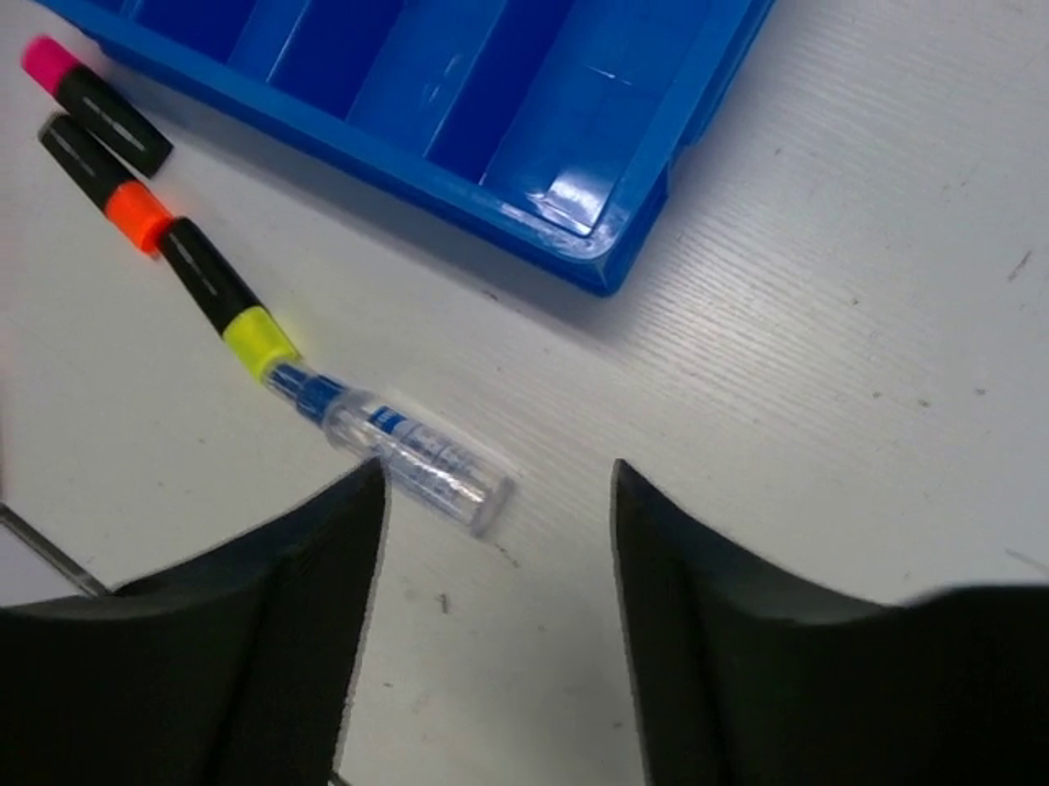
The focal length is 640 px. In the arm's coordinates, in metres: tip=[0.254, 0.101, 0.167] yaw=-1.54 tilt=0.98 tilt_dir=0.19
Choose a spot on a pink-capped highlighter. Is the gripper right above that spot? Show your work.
Pink-capped highlighter: at (77, 89)
Going straight down, the gripper lands at: (583, 463)
Offset right in the picture ~ -0.281 m
Offset up in the picture ~ 0.204 m
Picture right, in the arm's axes = (cos(yaw), sin(yaw)) = (cos(-1.54), sin(-1.54)) = (0.031, -1.000)
Picture up, in the arm's axes = (-sin(yaw), cos(yaw)) = (1.000, 0.031)
Move = offset right * picture right + offset up * picture up = -0.281 * (0.031, -1.000) + 0.204 * (1.000, 0.031) = (0.195, 0.287) m
Goal = tip + move = (0.254, 0.101) + (0.195, 0.287) = (0.449, 0.388) m
Length of the move = sqrt(0.195**2 + 0.287**2) = 0.347 m
Lined up (within 0.02 m)? 0.347 >= 0.02, so no
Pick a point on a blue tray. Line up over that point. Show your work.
Blue tray: at (533, 121)
Going straight down, the gripper lands at: (583, 463)
Offset right in the picture ~ -0.024 m
Offset up in the picture ~ 0.164 m
Picture right, in the arm's axes = (cos(yaw), sin(yaw)) = (cos(-1.54), sin(-1.54)) = (0.031, -1.000)
Picture up, in the arm's axes = (-sin(yaw), cos(yaw)) = (1.000, 0.031)
Move = offset right * picture right + offset up * picture up = -0.024 * (0.031, -1.000) + 0.164 * (1.000, 0.031) = (0.163, 0.029) m
Goal = tip + move = (0.254, 0.101) + (0.163, 0.029) = (0.417, 0.130) m
Length of the move = sqrt(0.163**2 + 0.029**2) = 0.166 m
Lined up before the move (within 0.02 m)? 0.166 >= 0.02, so no
